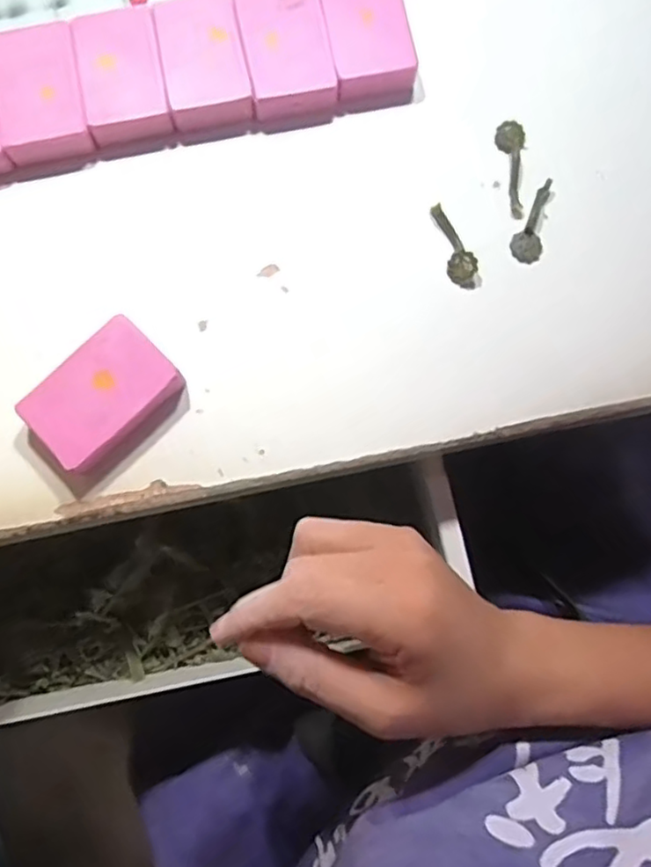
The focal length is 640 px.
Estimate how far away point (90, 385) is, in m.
0.304
